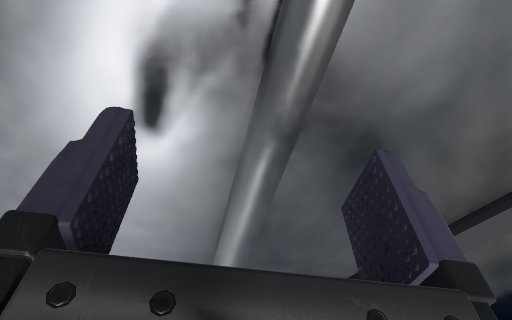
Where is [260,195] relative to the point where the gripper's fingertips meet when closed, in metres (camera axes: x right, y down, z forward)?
(0.004, 0.014, 0.009)

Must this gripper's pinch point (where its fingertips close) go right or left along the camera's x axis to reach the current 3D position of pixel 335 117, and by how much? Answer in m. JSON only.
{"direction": "right", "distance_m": 0.037}

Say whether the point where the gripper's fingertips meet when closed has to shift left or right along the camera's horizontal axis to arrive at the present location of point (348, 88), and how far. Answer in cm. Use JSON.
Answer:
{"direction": "right", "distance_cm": 4.0}

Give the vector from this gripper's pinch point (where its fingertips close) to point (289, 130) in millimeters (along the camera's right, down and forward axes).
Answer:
(14, -13, -14)

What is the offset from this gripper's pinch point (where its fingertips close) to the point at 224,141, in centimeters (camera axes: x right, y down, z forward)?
(-1.3, -1.1, 1.5)

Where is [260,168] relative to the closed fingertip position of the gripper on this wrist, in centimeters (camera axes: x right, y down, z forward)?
(0.4, 0.1, -0.2)

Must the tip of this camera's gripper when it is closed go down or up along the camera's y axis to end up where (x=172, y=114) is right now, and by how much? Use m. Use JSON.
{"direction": "up", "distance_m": 0.022}

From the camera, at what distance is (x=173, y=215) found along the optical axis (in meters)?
0.182

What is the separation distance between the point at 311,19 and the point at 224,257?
0.134m

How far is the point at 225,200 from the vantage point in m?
0.174

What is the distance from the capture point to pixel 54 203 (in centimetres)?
7.6

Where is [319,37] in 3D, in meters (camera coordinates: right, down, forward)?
(0.019, -0.037, 0.094)

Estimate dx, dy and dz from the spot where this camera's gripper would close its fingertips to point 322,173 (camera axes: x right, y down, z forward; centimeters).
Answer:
(3.6, 0.5, 2.9)

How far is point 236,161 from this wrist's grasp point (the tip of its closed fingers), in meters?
0.025

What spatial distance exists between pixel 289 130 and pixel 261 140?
0.012 meters

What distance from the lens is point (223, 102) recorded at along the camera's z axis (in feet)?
0.435

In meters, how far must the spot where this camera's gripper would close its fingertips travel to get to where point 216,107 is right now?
0.030

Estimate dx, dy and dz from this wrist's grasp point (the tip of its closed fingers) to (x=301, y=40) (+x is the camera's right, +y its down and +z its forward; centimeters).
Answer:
(1.6, -3.9, -3.6)

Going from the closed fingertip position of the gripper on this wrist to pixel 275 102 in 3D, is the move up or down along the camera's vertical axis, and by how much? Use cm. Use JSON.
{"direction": "up", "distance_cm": 2.3}
